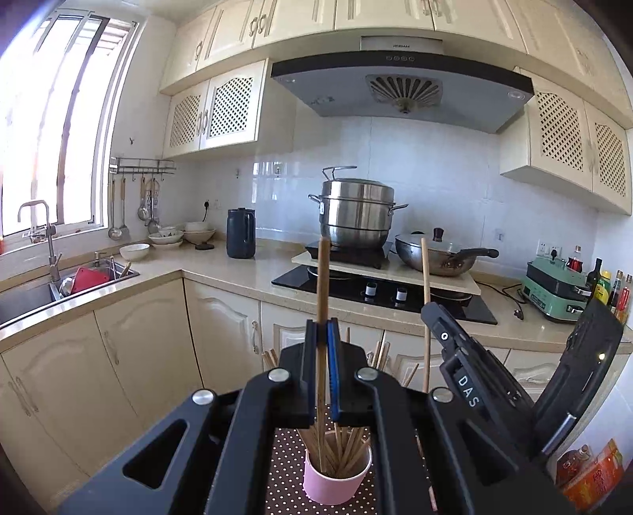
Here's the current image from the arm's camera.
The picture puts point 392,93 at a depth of 752 millimetres.
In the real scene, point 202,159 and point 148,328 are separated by 1082 millimetres, point to point.
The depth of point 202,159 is 1327 millimetres.
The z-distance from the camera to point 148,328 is 761 millimetres.
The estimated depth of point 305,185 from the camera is 1263 millimetres.
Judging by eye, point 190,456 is 41 millimetres from the camera.
